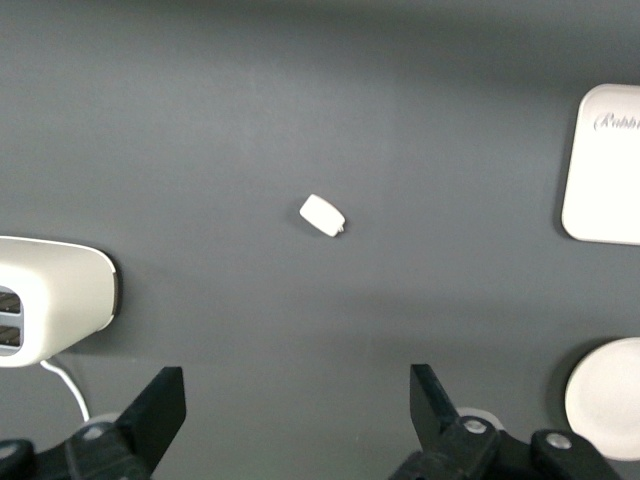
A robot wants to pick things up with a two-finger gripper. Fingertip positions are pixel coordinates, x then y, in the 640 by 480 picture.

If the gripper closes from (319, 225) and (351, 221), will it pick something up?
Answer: No

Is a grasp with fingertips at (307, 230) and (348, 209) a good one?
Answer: Yes

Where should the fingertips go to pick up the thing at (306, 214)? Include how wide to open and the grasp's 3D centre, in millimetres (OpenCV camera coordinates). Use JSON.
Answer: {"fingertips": [[313, 230], [335, 200]], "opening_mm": 56, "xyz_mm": [1, -43, 580]}

